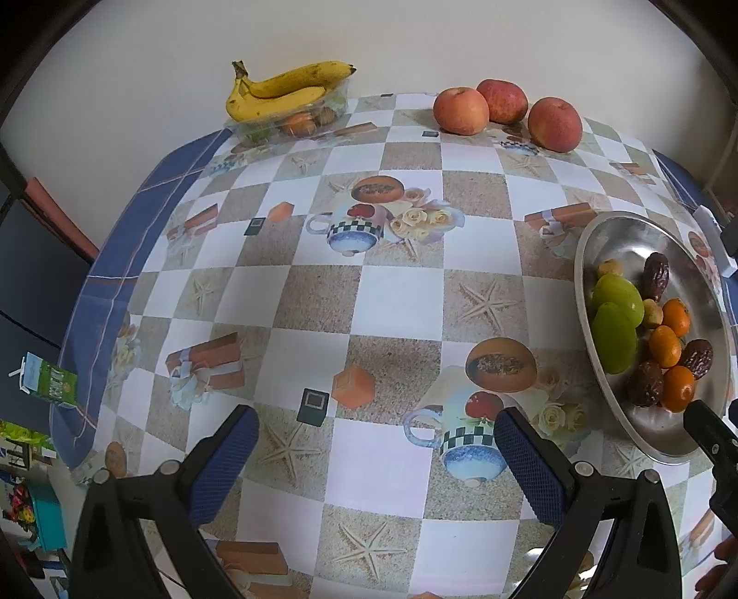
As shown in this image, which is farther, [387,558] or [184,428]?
[184,428]

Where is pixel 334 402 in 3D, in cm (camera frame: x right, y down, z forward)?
(-2.8, 5.5, 19.3)

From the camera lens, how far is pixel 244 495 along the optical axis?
17.2cm

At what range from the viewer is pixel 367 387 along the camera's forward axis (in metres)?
0.194

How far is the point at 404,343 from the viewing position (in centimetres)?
20.4

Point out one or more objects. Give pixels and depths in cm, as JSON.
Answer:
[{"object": "desk", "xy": [323, 295], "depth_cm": 23.1}]

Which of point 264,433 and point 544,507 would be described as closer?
point 544,507

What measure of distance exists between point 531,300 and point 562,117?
262 millimetres

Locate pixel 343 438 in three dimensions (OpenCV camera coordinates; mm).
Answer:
(-21, 78, 182)

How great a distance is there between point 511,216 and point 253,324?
0.843 feet

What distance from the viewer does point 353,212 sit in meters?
0.263

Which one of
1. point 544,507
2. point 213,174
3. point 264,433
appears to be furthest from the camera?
point 213,174

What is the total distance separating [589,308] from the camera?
0.599ft

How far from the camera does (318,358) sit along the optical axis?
8.22 inches

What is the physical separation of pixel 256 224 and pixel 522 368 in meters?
0.293

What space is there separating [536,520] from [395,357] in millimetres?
161

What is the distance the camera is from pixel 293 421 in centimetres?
19.1

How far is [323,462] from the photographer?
6.98 inches
